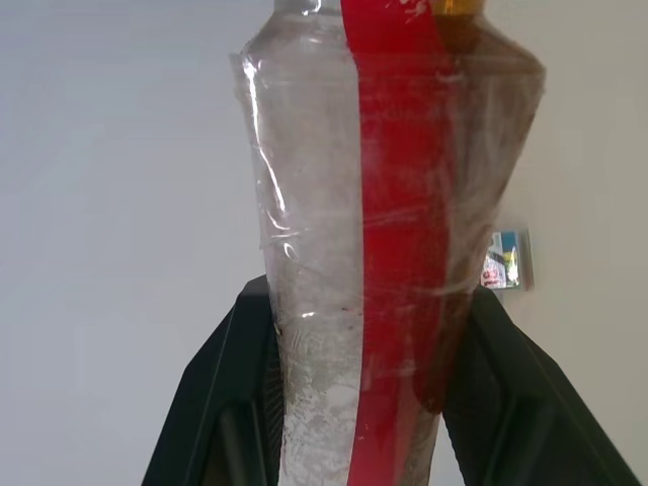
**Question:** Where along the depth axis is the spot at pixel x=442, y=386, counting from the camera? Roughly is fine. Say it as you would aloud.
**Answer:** Seventy-five millimetres.

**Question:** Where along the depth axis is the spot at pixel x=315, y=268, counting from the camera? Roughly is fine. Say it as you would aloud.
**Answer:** Sixty-four millimetres.

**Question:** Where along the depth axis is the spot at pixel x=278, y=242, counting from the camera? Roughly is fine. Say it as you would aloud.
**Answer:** Sixty-five millimetres.

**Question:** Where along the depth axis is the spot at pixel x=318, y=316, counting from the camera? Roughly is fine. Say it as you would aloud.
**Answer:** Sixty-seven millimetres.

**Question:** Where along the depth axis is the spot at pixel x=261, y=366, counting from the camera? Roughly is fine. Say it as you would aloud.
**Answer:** Sixty-three millimetres.

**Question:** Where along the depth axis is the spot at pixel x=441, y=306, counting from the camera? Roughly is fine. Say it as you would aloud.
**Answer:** Sixty-five millimetres.

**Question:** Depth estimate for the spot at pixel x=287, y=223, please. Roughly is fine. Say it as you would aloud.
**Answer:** Sixty-three millimetres.

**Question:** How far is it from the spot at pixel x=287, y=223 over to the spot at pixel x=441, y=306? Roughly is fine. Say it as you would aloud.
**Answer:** Twenty-nine millimetres.

